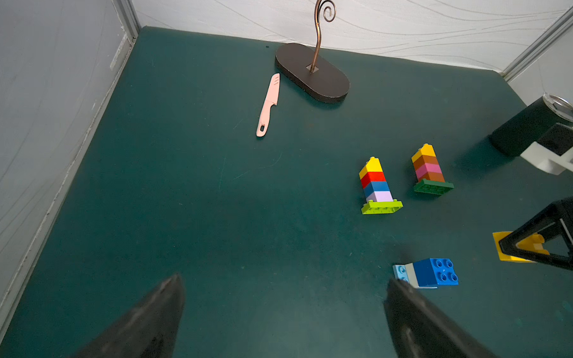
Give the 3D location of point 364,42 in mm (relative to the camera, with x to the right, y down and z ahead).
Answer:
(230, -376, 617)

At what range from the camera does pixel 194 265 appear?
314mm

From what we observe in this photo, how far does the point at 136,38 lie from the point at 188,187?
473 millimetres

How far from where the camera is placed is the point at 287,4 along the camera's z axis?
527 mm

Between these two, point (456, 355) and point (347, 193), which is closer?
point (456, 355)

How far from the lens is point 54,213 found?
0.359 meters

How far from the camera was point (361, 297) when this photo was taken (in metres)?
0.327

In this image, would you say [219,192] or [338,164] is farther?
[338,164]

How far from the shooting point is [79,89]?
1.339 feet

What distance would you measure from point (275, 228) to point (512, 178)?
0.555 meters

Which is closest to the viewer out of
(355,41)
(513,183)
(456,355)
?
(456,355)

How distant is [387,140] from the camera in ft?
1.589

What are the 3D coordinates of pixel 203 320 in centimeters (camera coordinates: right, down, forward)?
(-11.0, 17.4, 28.7)

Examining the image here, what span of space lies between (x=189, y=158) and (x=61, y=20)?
0.309 m

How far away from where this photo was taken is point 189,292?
29.9cm

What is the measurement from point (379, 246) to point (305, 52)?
48.0 cm

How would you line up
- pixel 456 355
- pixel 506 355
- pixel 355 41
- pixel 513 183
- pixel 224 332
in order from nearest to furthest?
pixel 456 355 < pixel 224 332 < pixel 506 355 < pixel 513 183 < pixel 355 41

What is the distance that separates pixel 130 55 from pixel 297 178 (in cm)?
47.9

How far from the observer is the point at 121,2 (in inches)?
19.49

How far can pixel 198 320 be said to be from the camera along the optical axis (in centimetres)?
28.6

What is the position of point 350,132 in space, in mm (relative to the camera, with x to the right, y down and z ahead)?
(145, -99, 480)

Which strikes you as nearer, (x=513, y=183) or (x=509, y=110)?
(x=513, y=183)

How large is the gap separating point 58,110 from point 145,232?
0.876ft
